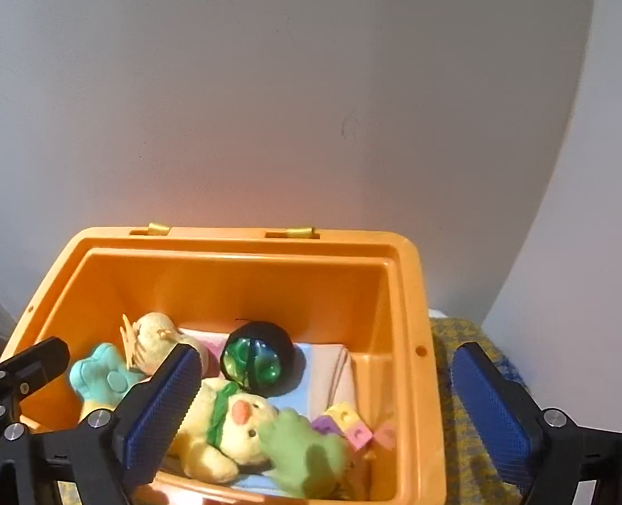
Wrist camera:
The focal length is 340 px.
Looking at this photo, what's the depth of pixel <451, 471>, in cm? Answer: Around 24.4 cm.
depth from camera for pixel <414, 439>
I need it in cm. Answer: Around 15.1 cm.
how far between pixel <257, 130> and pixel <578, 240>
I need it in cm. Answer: Around 28.3 cm.
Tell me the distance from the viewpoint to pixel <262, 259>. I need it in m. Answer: Around 0.266 m.
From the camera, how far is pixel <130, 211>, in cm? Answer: Around 33.8 cm.
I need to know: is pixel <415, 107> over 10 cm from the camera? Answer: Yep.
